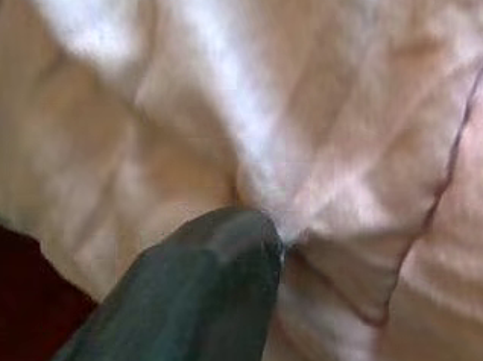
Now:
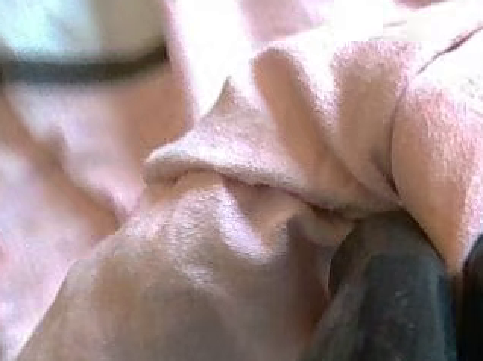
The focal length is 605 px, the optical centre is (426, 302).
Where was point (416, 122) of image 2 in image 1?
moved
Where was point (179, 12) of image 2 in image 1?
out of view
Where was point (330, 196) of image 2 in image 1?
moved
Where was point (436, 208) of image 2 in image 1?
moved
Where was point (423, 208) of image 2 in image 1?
moved
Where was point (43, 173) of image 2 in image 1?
out of view
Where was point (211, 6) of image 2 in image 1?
out of view
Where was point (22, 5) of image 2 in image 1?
out of view
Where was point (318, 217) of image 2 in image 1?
moved
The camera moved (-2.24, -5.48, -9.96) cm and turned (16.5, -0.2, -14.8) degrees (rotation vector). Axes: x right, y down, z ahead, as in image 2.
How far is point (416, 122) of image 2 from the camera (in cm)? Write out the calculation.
Same point in image 1: it moved, so can't triangulate
Depth by eye ≈ 7.8 cm
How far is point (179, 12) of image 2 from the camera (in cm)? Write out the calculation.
Same point in image 1: out of view, so can't triangulate
Depth by eye ≈ 18.9 cm
